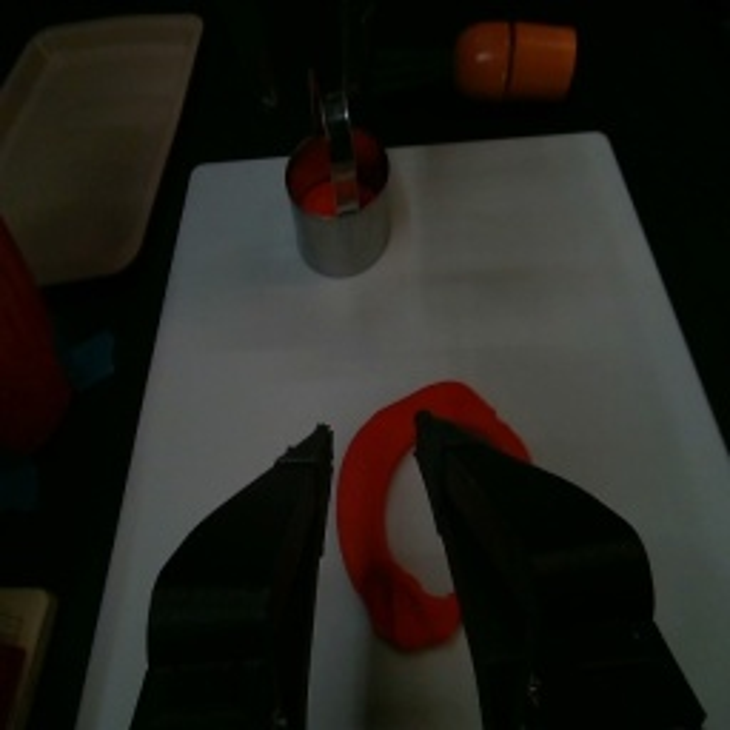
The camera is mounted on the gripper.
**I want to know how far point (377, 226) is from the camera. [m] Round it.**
0.27

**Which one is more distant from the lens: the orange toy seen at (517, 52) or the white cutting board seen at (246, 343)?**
orange toy

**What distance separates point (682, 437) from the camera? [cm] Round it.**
22

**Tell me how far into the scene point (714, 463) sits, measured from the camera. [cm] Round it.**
22

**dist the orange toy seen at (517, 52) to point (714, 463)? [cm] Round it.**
23

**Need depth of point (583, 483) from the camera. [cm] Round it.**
22

